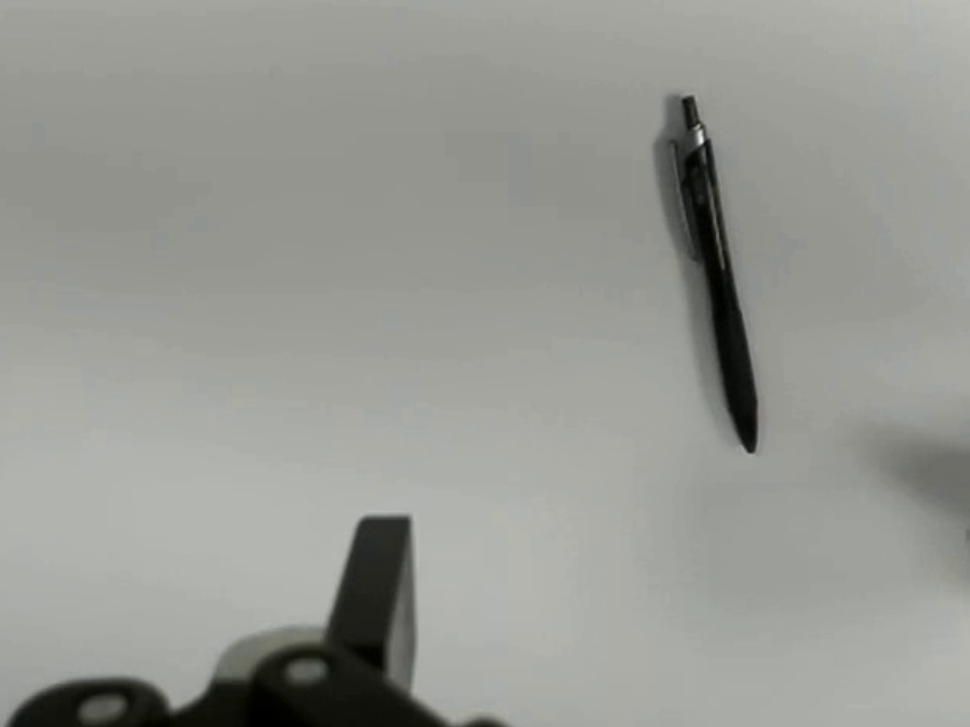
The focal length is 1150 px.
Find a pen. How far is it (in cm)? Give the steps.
Location: (691, 148)
Edge pixels: (681, 100), (749, 451)
Size in the image = √((749 - 681)² + (451 - 100)²) = 358 px
Actual size ≈ 14.1 cm
Depth = focal length · actual size / size in the image = 1150 · 14.1 / 358 = 45.3 cm
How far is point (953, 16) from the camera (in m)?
0.398
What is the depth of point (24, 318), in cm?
50.5
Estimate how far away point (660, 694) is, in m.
0.522
